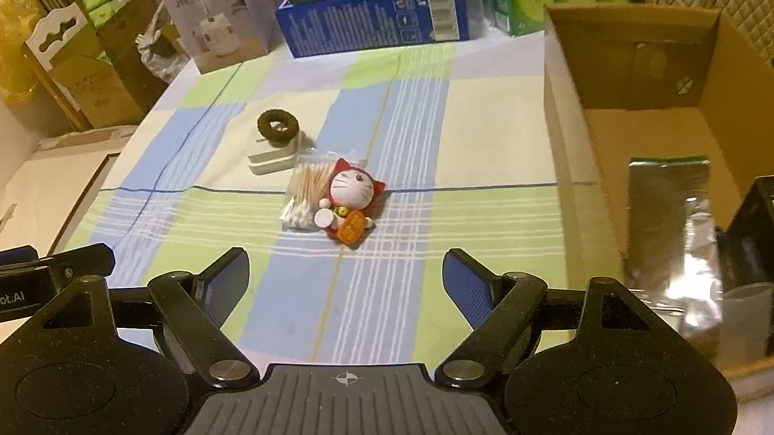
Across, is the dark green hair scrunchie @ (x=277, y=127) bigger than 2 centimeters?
Yes.
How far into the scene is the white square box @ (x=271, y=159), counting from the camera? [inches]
About 17.4 inches.
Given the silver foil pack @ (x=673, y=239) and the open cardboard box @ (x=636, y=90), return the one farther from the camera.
The open cardboard box.
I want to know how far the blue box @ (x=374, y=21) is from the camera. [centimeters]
About 54.3 centimeters.
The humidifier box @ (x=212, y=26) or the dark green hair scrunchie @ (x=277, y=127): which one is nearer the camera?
The dark green hair scrunchie.
